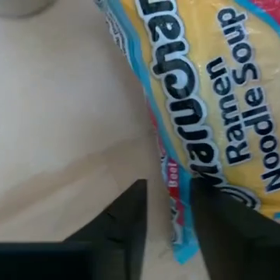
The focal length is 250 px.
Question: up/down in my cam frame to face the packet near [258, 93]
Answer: up

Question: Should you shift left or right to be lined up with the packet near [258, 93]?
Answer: right

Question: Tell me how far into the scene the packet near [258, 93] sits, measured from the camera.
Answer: 8.5 cm

